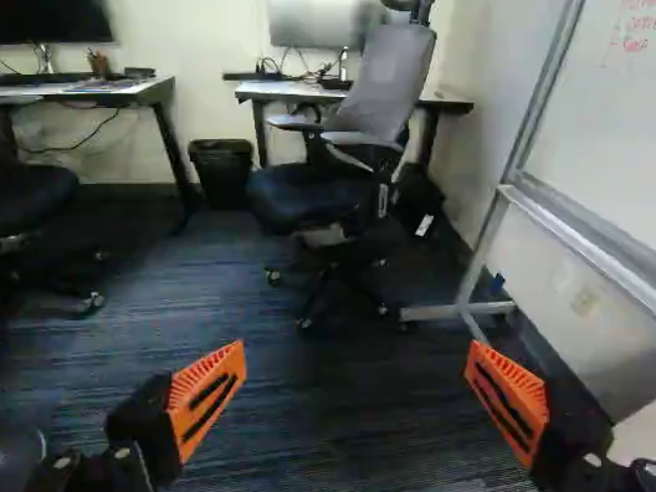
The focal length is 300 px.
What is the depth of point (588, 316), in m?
1.019
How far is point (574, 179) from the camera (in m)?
0.722
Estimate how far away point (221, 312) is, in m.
1.376
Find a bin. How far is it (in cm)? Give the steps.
Pixel: (223, 170)
Edge pixels: (220, 139), (220, 209)
Apparent size = 209 − 139 = 70 px
Real size ≈ 46.2 cm
Distance from the camera = focal length × real size ÷ apparent size = 300 × 46.2 ÷ 70 = 198.0 cm
